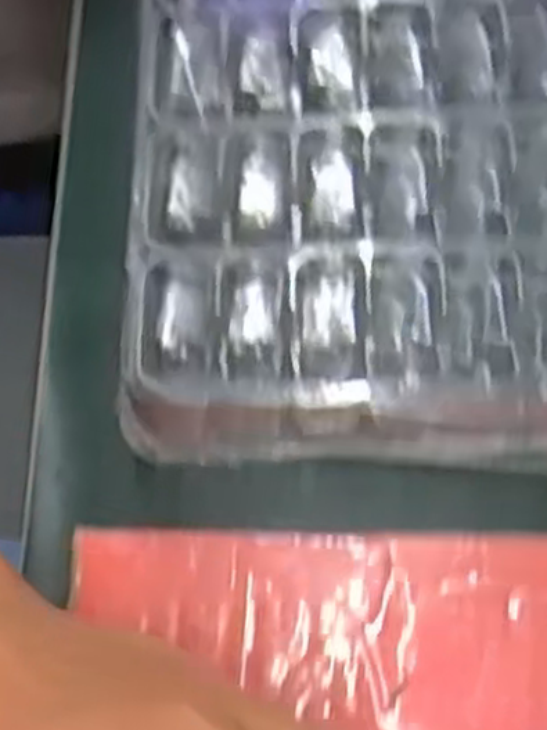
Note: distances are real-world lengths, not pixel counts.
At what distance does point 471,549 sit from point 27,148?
984mm

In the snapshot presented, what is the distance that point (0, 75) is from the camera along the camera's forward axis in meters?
1.142

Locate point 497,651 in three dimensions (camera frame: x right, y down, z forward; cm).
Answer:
(7.4, 9.4, 34.8)

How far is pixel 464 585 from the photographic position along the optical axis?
35.9 cm

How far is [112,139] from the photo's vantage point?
584mm

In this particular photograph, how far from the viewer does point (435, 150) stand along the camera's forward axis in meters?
0.406

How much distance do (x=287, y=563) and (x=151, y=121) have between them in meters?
0.153

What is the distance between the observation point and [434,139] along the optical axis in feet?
1.326

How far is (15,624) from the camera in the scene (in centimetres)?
33.6

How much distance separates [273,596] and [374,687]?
4.7 centimetres

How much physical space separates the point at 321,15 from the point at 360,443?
0.496ft

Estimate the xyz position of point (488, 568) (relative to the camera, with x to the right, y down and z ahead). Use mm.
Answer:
(72, 68, 361)

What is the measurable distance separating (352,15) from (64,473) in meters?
0.190

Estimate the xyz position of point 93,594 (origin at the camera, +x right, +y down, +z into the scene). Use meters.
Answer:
(-0.061, 0.078, 0.370)

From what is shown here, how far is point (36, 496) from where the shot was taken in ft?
1.302

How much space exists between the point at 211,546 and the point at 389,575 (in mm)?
62

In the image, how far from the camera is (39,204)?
130.9 centimetres

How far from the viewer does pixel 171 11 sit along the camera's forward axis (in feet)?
1.354
